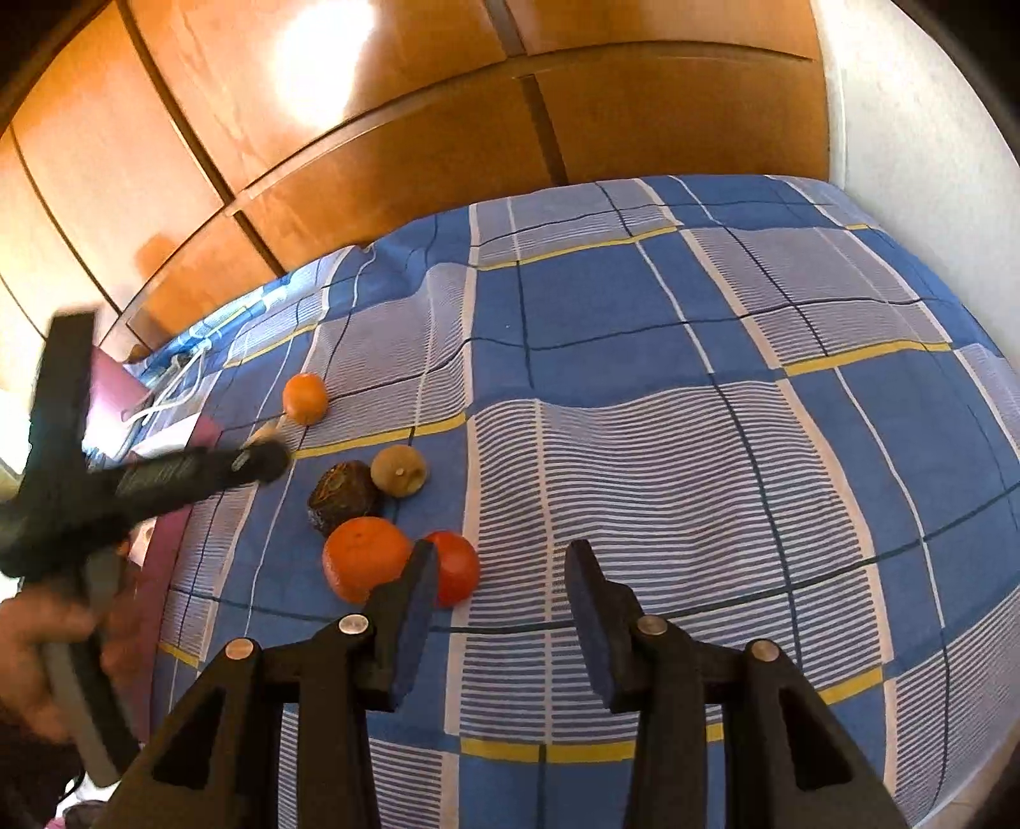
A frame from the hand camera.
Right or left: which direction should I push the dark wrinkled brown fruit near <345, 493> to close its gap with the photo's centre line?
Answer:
right
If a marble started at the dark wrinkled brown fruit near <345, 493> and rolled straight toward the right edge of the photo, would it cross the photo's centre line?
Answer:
yes
